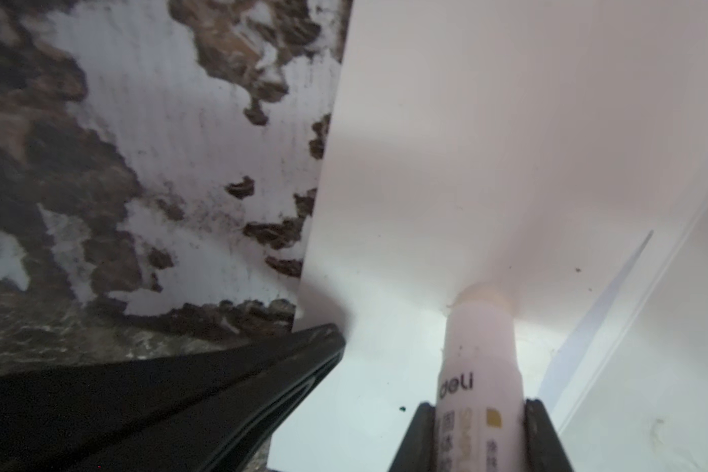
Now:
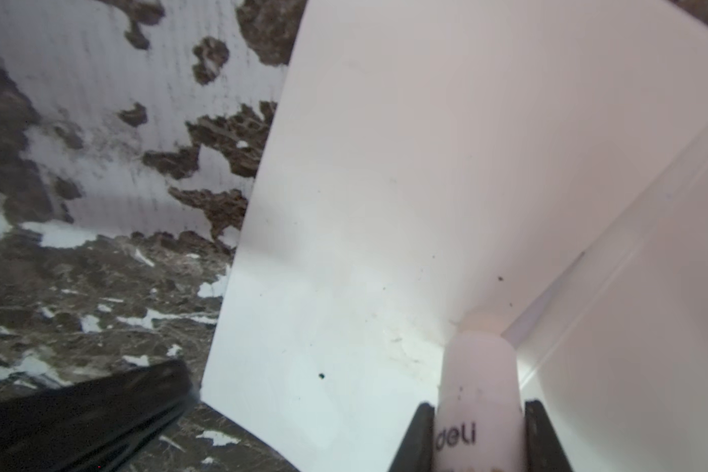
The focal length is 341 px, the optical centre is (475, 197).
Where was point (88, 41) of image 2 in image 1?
[206, 117]
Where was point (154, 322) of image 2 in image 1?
hidden
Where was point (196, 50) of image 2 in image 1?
[316, 126]
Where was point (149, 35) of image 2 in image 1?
[269, 112]
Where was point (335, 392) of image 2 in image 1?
hidden
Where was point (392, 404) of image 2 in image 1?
hidden
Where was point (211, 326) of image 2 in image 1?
hidden
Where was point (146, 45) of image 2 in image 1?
[264, 121]
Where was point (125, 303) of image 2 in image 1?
hidden
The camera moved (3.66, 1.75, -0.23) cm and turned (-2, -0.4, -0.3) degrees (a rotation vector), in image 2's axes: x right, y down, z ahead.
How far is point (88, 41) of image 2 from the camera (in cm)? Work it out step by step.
In image 1: (206, 117)
Lens distortion: small, but non-square pixels can throw off triangulation
Depth by eye ~ 9.9 cm
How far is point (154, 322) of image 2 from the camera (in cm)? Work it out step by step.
In image 1: hidden, so can't triangulate
Depth by eye ~ 14.3 cm
